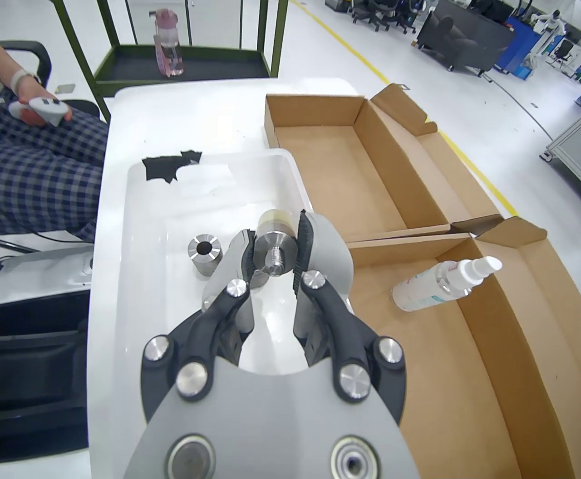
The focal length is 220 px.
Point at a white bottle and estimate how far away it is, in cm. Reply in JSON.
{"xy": [450, 280], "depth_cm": 20.9}
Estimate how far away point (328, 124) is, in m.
0.478
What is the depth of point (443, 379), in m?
0.253
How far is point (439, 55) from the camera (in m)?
2.839
